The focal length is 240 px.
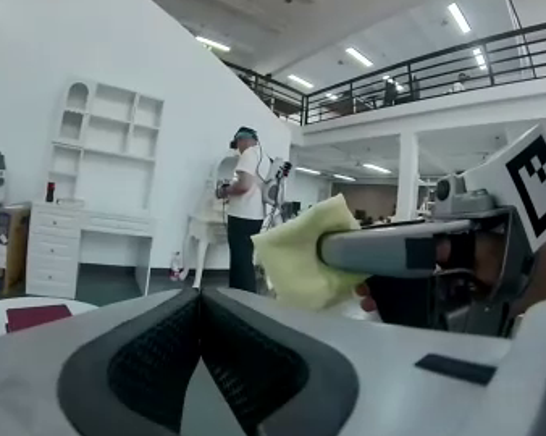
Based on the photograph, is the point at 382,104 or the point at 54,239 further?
the point at 382,104

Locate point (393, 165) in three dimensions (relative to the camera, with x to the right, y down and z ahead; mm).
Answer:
(3242, -1279, 6510)

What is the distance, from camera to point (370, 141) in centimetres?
479.1

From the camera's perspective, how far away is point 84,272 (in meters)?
1.956

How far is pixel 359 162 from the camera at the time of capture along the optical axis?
648.3 cm

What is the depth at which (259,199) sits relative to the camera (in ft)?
6.564

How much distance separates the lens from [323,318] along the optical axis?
0.085 metres

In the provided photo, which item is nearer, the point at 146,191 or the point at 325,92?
the point at 146,191

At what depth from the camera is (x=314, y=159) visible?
628.2 centimetres

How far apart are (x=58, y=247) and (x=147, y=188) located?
3.459 feet

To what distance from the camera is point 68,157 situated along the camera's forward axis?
5.274 ft

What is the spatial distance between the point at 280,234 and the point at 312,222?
2.6 cm

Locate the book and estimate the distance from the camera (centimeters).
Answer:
[39, 317], 37.9 centimeters

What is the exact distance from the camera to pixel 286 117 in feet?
18.528

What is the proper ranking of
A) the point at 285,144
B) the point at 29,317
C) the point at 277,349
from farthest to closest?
1. the point at 285,144
2. the point at 29,317
3. the point at 277,349

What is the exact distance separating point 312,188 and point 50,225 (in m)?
6.288

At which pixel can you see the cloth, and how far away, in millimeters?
(304, 252), 197 millimeters

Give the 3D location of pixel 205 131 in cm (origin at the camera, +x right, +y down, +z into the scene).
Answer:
(-72.0, -96.5, 254.4)

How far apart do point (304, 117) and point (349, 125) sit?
4.505 ft
